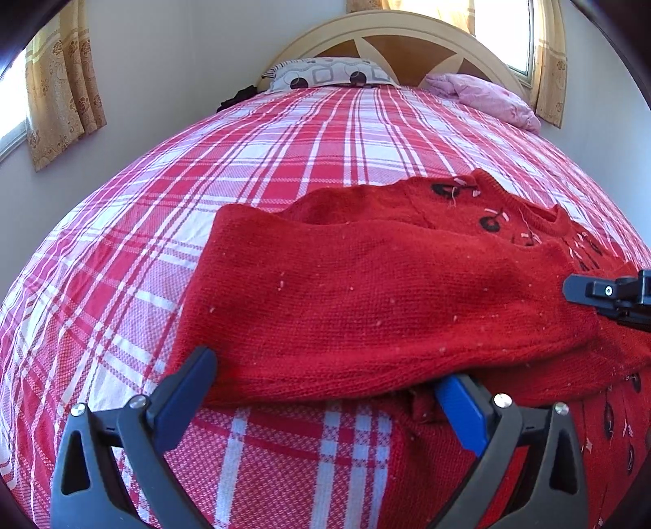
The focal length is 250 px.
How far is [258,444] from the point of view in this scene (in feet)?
0.29

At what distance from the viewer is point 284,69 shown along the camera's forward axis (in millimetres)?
848

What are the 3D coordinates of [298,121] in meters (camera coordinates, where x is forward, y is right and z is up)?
(0.417, -0.039, 0.305)

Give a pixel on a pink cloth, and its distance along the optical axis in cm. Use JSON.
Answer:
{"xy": [484, 98], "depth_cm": 69.9}

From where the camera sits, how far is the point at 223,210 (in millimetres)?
166

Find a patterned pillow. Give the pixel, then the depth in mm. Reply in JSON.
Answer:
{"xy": [330, 75], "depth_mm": 833}

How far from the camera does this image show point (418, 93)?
0.83 m

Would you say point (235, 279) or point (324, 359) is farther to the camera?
point (235, 279)

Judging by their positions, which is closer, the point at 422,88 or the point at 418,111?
the point at 418,111

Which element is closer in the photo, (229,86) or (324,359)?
(324,359)

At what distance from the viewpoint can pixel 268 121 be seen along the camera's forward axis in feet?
1.42

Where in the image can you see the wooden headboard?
[399,45]

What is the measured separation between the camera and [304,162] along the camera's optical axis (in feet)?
0.87

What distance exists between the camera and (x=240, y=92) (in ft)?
4.06

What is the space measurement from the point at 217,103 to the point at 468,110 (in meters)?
1.65

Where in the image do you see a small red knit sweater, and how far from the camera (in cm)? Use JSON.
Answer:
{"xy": [387, 301], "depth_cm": 11.4}

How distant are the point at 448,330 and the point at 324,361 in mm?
59

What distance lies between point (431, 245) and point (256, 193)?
169mm

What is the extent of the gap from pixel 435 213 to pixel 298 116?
0.42 metres

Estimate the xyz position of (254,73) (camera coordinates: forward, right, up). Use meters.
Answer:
(1.216, -0.423, 1.372)

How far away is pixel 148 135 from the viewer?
1005 mm
